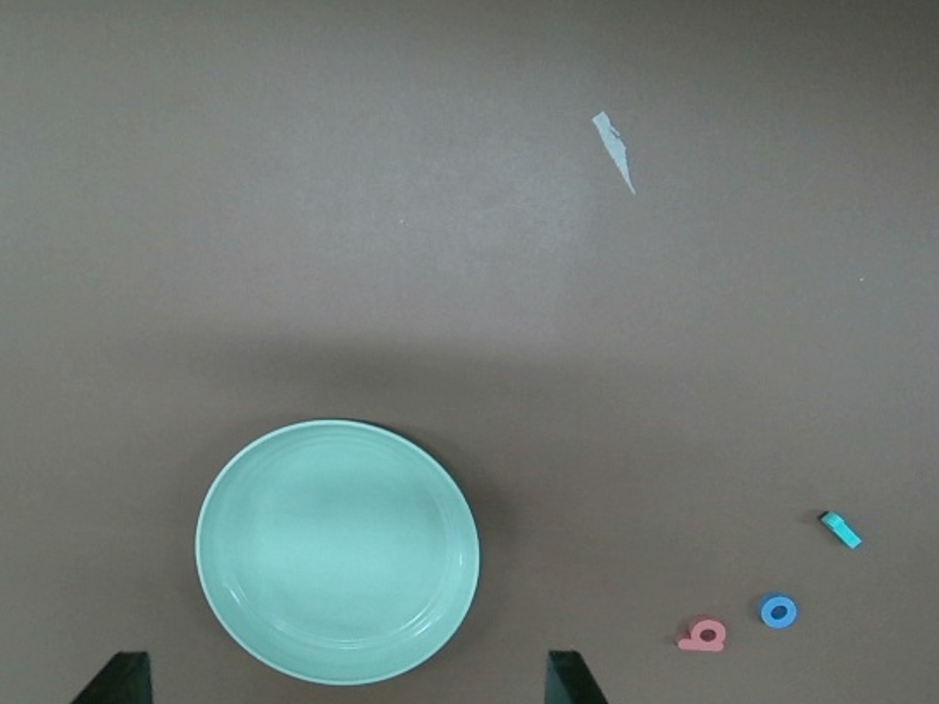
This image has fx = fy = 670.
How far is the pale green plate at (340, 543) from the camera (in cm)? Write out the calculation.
Actual size ≈ 19.6 cm
Opposite edges: (197, 552), (478, 552)
Apparent size = 478 - 197 = 281 px
Depth = focal length * actual size / apparent size = 670 * 19.6 / 281 = 46.7 cm
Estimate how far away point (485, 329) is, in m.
0.449
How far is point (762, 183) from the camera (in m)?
0.419
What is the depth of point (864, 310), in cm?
43.2
